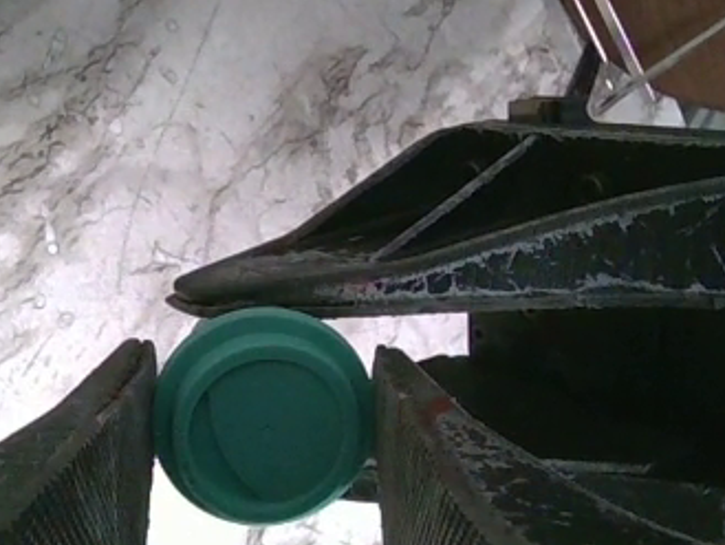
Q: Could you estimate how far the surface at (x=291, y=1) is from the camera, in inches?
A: About 16.3 inches
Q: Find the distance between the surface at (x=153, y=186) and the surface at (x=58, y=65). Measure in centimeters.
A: About 6.1 centimeters
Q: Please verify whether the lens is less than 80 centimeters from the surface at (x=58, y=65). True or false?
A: True
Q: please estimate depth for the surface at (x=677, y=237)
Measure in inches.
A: About 5.6 inches
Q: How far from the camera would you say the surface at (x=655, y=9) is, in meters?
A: About 0.557 meters
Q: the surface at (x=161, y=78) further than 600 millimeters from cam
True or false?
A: False
